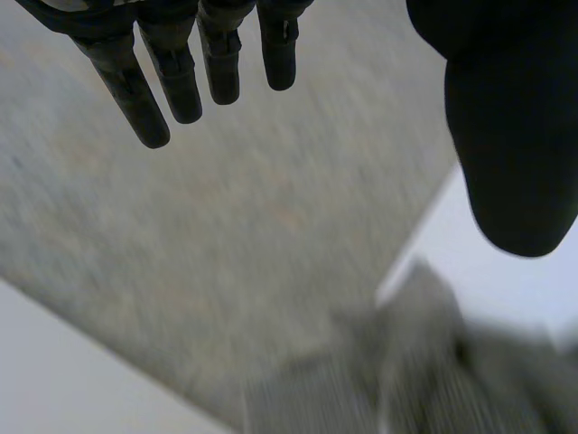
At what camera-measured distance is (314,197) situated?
0.46 metres

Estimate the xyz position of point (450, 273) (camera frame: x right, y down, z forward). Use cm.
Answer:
(14.6, 4.9, 32.1)

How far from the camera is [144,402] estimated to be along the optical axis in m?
0.39

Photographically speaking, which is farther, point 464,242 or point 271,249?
point 271,249

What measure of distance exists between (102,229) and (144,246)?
5.6 centimetres

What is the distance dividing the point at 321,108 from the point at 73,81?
320mm

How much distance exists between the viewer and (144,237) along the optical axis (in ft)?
1.45

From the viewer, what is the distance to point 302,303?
0.45 m

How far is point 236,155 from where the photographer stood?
0.46 m

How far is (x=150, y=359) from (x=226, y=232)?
7.12 inches

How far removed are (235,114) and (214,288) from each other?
0.741 ft

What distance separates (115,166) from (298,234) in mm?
247

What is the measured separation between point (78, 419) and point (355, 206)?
1.245 feet

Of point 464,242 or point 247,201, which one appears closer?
point 464,242

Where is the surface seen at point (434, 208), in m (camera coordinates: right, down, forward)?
(0.188, -0.015, 0.458)

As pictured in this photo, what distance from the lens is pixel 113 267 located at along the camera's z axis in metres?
0.44

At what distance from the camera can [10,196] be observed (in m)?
0.43

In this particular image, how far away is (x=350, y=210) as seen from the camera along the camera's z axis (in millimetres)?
465

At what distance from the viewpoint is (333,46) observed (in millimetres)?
479

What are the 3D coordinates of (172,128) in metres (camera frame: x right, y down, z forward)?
(-0.151, -0.117, 0.454)
